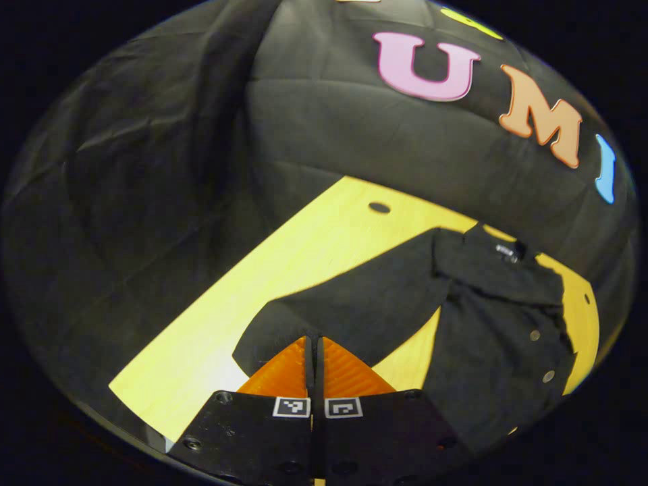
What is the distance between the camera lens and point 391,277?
27.2 cm

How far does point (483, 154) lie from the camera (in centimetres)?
41.5

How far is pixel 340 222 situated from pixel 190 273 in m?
0.45

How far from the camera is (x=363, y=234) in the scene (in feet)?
1.16

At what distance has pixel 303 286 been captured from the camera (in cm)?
25.5

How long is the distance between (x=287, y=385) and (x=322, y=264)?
218 mm

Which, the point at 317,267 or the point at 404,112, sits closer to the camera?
the point at 317,267

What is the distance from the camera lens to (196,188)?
0.48 m

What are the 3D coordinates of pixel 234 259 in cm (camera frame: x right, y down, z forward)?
(-31.0, 6.5, 69.5)

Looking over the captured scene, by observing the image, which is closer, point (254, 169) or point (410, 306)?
point (410, 306)

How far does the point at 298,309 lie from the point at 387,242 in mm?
196

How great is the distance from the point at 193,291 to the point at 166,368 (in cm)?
46.5

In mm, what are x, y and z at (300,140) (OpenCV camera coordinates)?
(-69, -355, 583)

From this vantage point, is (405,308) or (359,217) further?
(359,217)

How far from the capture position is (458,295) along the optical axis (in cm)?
24.1

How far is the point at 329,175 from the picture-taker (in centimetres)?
62.0

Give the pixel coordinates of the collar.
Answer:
(509, 253)

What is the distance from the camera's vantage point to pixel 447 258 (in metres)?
0.29
